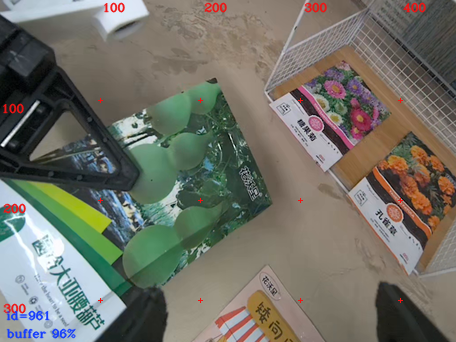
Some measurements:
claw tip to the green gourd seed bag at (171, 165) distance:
149 mm.
